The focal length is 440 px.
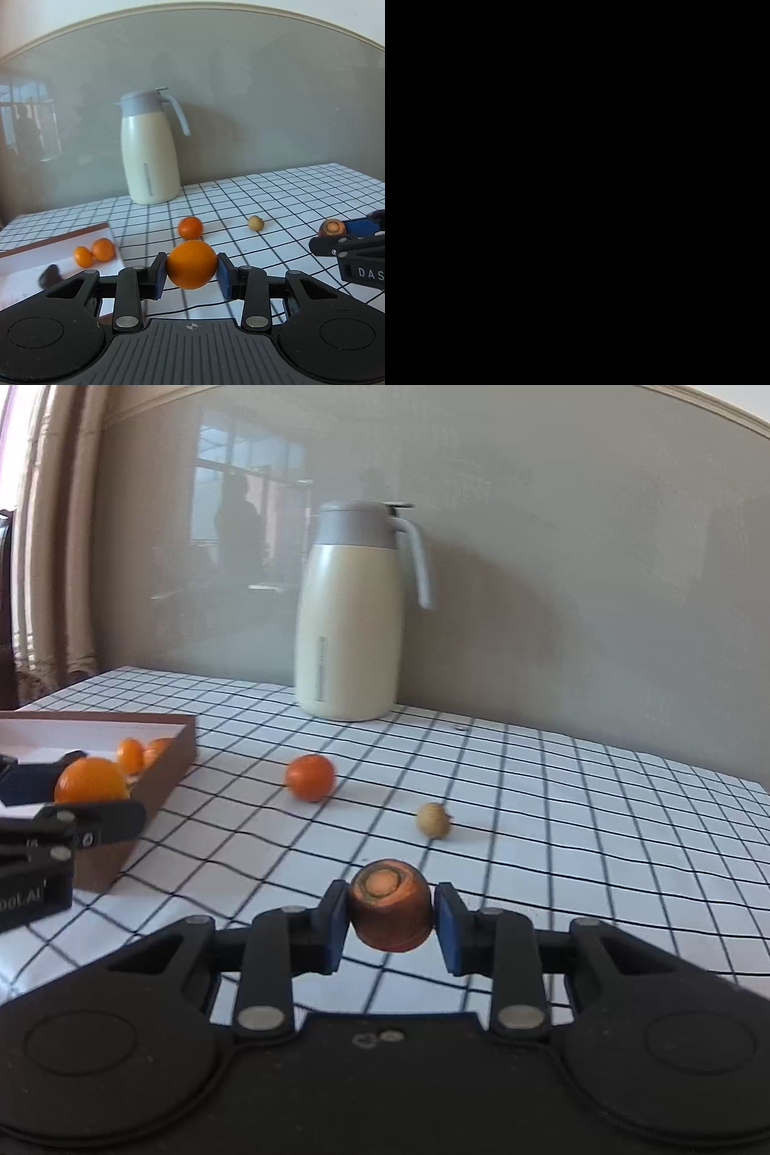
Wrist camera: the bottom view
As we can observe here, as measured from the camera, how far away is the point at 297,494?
0.57 meters

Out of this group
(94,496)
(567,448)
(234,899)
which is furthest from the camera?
(94,496)

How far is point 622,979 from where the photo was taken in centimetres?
6.1

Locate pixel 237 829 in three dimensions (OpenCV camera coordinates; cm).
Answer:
(-11.8, 4.6, 33.5)

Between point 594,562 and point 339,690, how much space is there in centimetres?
38.5

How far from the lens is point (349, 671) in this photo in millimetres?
522

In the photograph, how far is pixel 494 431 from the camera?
1.514 feet

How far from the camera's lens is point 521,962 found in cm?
7.2

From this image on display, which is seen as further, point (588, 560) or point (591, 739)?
point (591, 739)

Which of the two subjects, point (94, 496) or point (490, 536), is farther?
point (94, 496)

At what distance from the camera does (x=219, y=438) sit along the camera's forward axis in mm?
559

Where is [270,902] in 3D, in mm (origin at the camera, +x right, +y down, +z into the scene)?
(-73, 84, 265)

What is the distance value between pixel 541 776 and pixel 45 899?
1.500 feet

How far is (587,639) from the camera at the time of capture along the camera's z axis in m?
0.54

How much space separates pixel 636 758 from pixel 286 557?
594 millimetres

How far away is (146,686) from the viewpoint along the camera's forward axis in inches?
25.30

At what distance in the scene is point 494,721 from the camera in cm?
60.4

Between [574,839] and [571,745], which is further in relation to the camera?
[571,745]

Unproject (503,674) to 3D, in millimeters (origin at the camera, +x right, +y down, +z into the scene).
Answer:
(167, -136, 599)

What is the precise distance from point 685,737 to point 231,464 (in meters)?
0.84

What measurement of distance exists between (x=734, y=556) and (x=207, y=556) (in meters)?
0.83

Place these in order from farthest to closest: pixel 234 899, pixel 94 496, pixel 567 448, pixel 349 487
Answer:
pixel 94 496
pixel 349 487
pixel 567 448
pixel 234 899

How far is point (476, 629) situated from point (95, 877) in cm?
53.9
